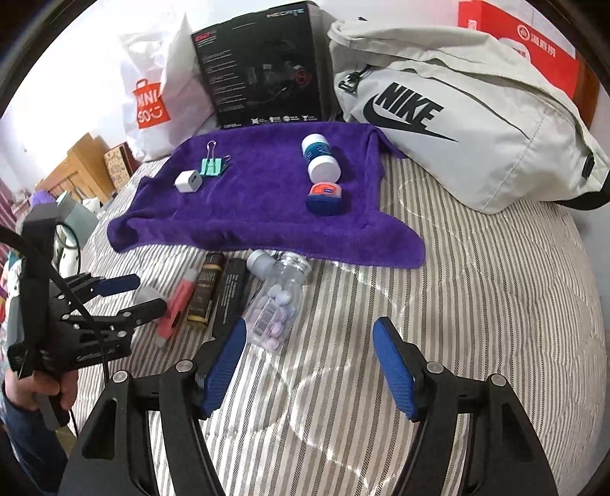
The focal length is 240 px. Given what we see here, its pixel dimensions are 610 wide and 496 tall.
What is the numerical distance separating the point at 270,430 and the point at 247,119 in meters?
0.460

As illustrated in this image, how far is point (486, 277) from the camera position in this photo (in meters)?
0.182

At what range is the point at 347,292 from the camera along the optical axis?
19.6cm

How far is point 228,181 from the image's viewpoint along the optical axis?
0.970 ft

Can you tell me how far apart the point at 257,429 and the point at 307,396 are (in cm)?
4.8

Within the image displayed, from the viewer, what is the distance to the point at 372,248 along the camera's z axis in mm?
188

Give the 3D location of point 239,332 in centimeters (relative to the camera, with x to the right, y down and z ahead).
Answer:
(-3.3, 3.4, 10.3)

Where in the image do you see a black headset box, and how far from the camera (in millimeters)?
(263, 73), 287 millimeters

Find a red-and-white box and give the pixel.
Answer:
(526,42)

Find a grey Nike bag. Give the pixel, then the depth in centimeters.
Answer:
[458,126], 17.4 centimeters

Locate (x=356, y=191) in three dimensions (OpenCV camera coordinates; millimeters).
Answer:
(53, -77, 255)

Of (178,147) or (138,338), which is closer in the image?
(138,338)

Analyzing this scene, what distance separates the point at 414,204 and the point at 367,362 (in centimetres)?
17.7

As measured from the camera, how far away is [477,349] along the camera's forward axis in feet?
0.491

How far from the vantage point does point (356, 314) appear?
0.185 metres

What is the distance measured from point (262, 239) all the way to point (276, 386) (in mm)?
126

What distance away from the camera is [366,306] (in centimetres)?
18.7

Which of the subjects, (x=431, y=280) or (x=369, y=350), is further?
(x=431, y=280)

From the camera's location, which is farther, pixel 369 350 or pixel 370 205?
pixel 370 205

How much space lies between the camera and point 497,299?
0.552 feet
